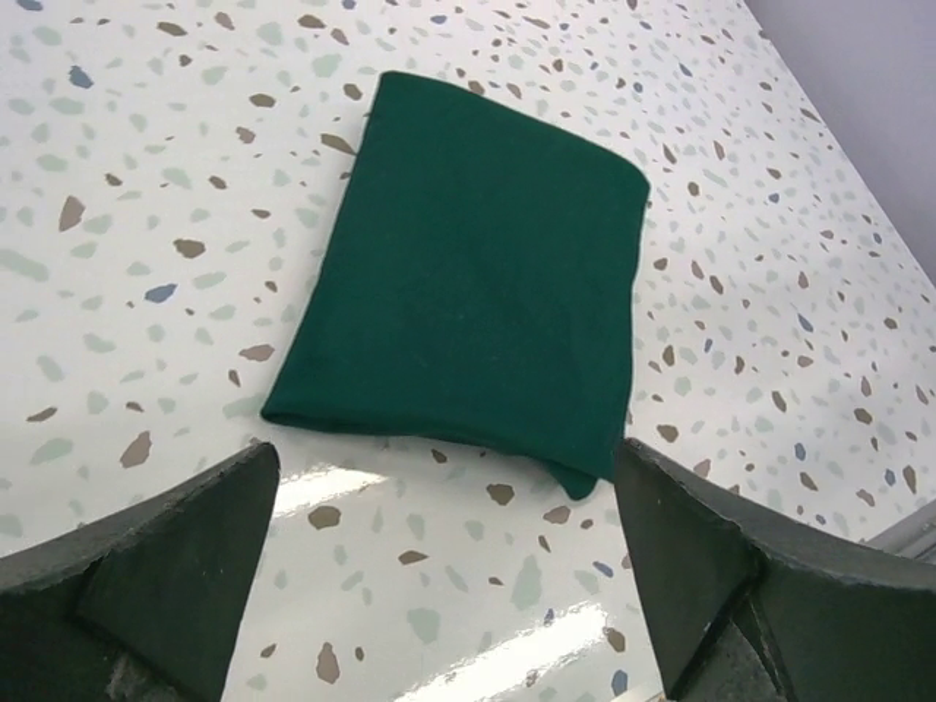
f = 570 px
- Determine whether the green fabric is wider than 0.33 m.
- no
- Quick one: depth of the green fabric? I need it in m. Tell me briefly.
- Looking through the camera, the green fabric is about 0.365 m away.
